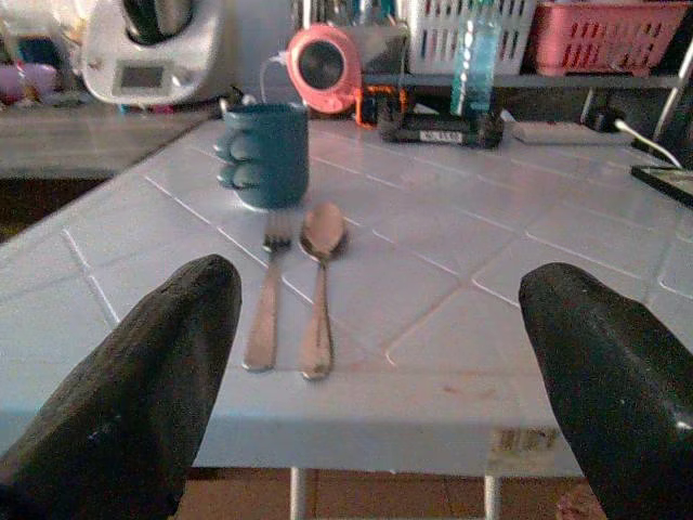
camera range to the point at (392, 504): 34.5 inches
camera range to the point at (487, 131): 25.1 inches
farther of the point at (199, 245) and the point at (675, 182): the point at (675, 182)
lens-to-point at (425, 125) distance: 26.2 inches
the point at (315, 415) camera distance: 7.9 inches
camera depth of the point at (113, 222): 15.6 inches
